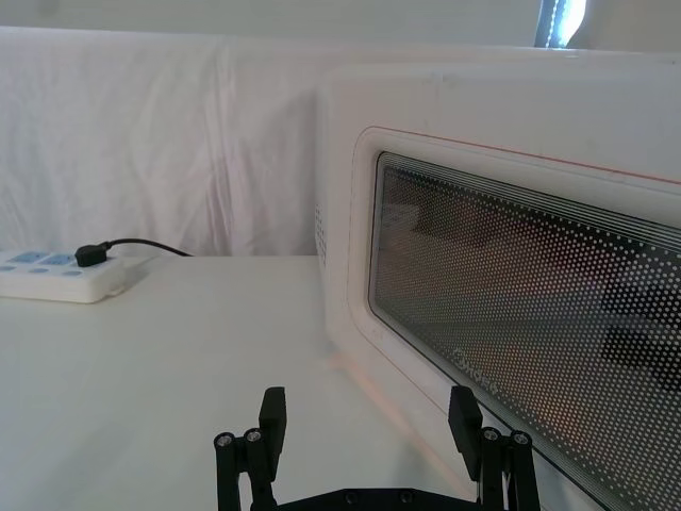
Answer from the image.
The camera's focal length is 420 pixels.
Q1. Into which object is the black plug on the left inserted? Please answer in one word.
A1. Strip

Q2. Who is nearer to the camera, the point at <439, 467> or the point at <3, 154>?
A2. The point at <439, 467>.

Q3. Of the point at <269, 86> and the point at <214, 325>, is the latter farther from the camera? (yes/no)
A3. No.

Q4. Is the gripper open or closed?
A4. The gripper is open.

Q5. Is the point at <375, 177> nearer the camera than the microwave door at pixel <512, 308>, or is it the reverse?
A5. The microwave door at pixel <512, 308>.

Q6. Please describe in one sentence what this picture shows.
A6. A black two-fingered gripper is positioned over a white surface in front of a white microwave, with a white power strip and a black plug on the left and a pale cloth behind them.

